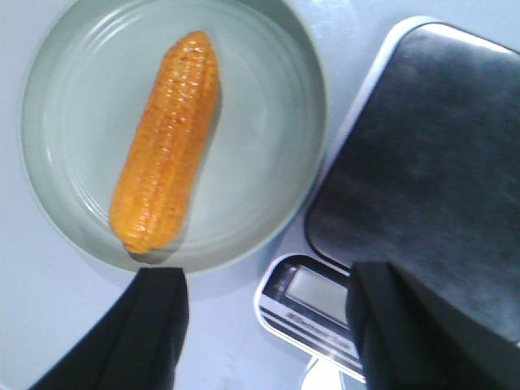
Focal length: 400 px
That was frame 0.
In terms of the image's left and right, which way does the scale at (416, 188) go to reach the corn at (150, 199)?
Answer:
left
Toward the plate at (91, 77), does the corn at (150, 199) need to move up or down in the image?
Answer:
up
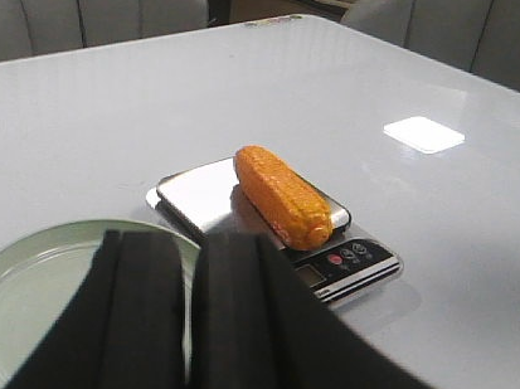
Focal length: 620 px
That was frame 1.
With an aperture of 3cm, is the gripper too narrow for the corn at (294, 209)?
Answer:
yep
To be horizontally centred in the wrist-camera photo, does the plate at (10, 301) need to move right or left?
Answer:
right
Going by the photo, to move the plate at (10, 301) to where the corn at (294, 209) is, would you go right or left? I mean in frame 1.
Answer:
right
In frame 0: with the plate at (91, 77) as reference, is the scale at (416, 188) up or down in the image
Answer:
down
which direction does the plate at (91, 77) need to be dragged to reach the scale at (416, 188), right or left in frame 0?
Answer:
right
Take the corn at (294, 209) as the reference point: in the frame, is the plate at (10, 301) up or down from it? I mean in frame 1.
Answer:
down
